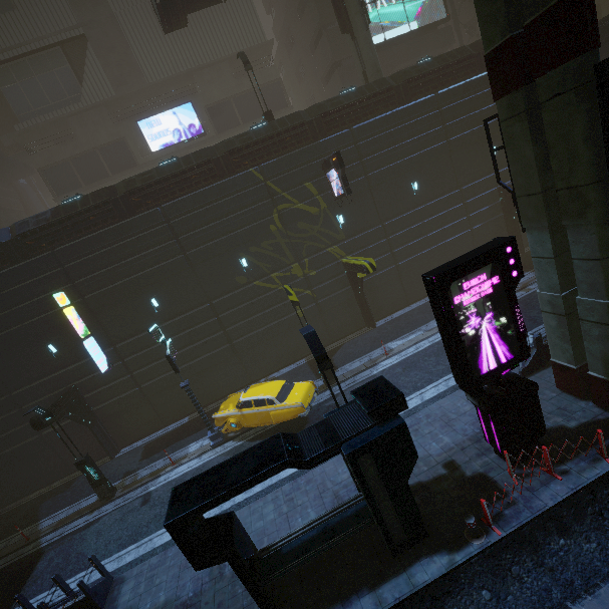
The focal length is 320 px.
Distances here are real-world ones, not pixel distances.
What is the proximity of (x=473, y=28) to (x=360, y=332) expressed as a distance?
32524mm

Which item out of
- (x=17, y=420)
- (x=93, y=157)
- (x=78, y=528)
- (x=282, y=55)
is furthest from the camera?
(x=282, y=55)

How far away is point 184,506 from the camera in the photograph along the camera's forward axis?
7025 millimetres

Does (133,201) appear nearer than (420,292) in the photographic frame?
Yes

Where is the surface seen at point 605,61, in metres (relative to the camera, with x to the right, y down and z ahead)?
(5.84, -4.70, 6.34)

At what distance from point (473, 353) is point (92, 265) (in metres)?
18.7

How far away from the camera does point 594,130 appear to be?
6.87 metres

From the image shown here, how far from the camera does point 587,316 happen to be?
8608 millimetres

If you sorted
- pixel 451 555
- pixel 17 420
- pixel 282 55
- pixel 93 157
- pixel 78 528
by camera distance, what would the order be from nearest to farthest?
1. pixel 451 555
2. pixel 78 528
3. pixel 17 420
4. pixel 93 157
5. pixel 282 55

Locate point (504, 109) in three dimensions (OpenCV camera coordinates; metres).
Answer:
(5.09, -4.95, 8.29)

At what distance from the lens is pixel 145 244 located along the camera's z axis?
1791cm

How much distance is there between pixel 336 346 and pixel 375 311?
376cm

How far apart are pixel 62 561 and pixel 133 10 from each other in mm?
39530

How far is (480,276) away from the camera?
7747 millimetres

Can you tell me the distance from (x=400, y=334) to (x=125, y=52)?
1328 inches

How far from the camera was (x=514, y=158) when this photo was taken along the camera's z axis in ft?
28.2

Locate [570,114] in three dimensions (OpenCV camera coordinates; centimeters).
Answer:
(571, -406, 699)

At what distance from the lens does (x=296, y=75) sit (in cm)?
3726

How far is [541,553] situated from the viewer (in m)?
7.33

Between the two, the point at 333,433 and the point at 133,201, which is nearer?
the point at 333,433

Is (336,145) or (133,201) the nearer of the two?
(133,201)

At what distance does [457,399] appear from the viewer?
12.1 m

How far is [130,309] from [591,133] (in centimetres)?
2025
